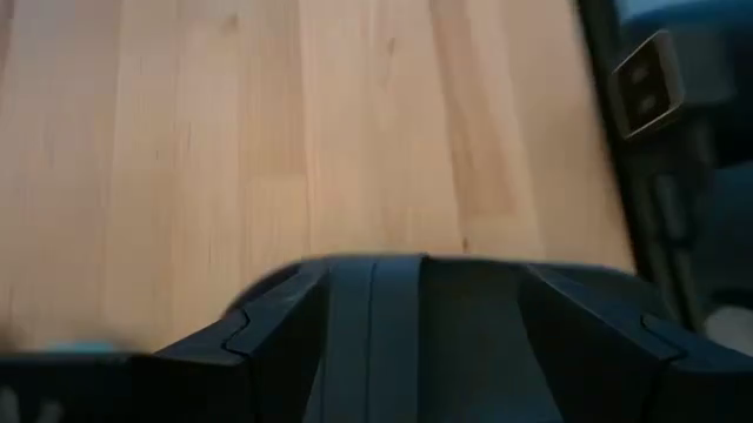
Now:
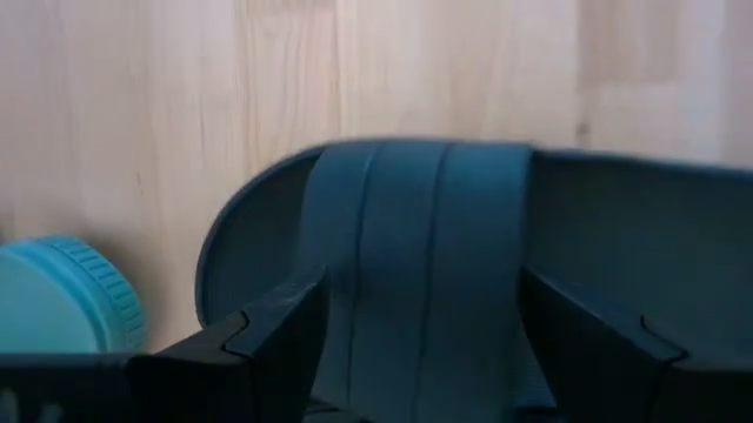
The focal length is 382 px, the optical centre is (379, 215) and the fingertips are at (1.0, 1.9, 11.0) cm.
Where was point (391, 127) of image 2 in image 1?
[344, 246]
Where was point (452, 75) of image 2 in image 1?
[383, 213]
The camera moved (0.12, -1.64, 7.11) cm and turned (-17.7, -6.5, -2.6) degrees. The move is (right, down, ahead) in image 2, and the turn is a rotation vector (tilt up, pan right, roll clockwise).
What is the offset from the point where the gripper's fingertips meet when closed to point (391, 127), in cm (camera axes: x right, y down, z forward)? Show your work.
In image 1: (344, 246)
Lens distortion: small
Corrected for the turn = (344, 246) rotated by (17.7, 6.5, 2.6) degrees = (389, 126)
Parallax in x = 389 − 391 = -2 px, too small to triangulate
Depth by eye ≈ 14.8 cm
Right of the camera = (x − centre x) × depth ÷ focal length = (391 − 379) × 14.8 ÷ 382 = 0.5 cm
Down from the camera = (y − centre y) × depth ÷ focal length = (127 − 215) × 14.8 ÷ 382 = -3.4 cm
Offset = (right, down, depth) − fingertips = (0.5, -3.4, 14.8) − (1.0, 1.9, 11.0) = (-0.5, -5.3, 3.8) cm
If I closed now, would that point be between the fingertips? no
